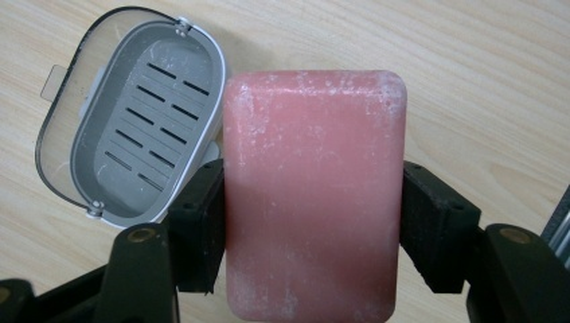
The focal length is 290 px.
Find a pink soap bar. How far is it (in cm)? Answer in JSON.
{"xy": [313, 123], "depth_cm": 7.8}
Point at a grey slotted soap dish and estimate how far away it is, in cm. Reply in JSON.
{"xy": [147, 123], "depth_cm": 19.0}
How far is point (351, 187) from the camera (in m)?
0.080
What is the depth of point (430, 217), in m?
0.074
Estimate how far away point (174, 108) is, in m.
0.187
